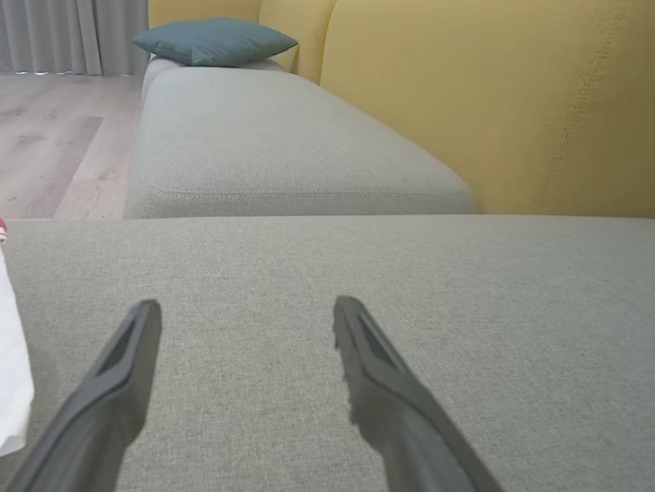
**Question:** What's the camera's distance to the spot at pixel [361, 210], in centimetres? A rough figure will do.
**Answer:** I'd estimate 70 centimetres.

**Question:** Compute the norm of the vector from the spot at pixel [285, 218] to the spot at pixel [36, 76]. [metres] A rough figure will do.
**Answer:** Around 3.52 metres, point to point.

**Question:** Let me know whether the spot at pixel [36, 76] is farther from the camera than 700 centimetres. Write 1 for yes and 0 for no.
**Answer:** 0

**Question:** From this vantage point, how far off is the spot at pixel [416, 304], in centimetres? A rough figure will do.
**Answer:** The spot at pixel [416, 304] sits about 34 centimetres away.

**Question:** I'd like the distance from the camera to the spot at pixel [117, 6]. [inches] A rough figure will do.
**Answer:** It's 124 inches away.

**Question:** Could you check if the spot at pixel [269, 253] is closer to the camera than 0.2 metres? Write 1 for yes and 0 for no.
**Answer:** 0

